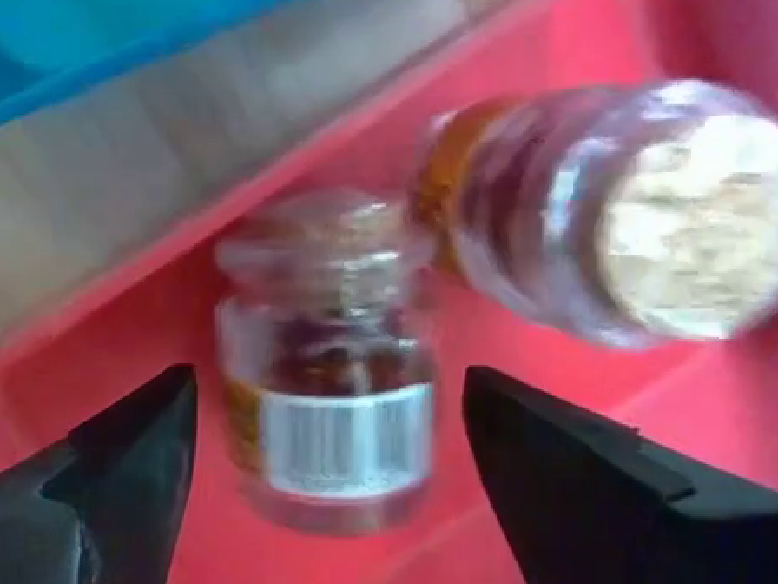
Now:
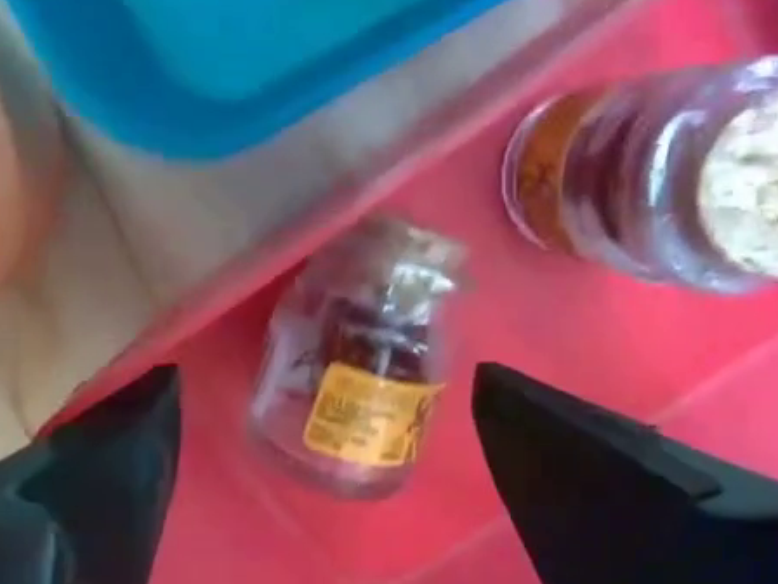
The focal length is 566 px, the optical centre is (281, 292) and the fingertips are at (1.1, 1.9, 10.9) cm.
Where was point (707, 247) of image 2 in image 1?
[608, 300]
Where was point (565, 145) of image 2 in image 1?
[460, 165]
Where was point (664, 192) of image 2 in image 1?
[564, 232]
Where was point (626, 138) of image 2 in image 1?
[524, 165]
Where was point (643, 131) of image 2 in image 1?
[542, 159]
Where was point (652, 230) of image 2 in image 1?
[550, 275]
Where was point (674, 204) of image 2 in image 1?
[575, 247]
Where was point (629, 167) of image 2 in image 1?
[527, 201]
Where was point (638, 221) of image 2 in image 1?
[535, 264]
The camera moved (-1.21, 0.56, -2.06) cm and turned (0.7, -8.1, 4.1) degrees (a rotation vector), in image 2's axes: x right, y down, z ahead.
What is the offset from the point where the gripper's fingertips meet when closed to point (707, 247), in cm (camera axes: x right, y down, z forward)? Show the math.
Match in image 1: (608, 300)
Lens distortion: small, but the parallax is too slight for a reliable depth
Depth by eye ≈ 8.9 cm
Right of the camera = (x − centre x) × depth ÷ focal length = (707 − 281) × 8.9 ÷ 566 = 6.7 cm
Down from the camera = (y − centre y) × depth ÷ focal length = (247 − 292) × 8.9 ÷ 566 = -0.7 cm
Offset = (right, down, depth) − fingertips = (6.7, -0.7, 8.9) − (1.1, 1.9, 10.9) = (5.6, -2.6, -2.0) cm
Between the fingers? no
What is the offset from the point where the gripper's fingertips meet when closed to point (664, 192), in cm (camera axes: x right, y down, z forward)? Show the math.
Match in image 1: (564, 232)
Lens distortion: small, but the parallax is too slight for a reliable depth
Depth by eye ≈ 9.1 cm
Right of the camera = (x − centre x) × depth ÷ focal length = (664 − 281) × 9.1 ÷ 566 = 6.2 cm
Down from the camera = (y − centre y) × depth ÷ focal length = (192 − 292) × 9.1 ÷ 566 = -1.6 cm
Offset = (right, down, depth) − fingertips = (6.2, -1.6, 9.1) − (1.1, 1.9, 10.9) = (5.1, -3.5, -1.8) cm
Between the fingers? no
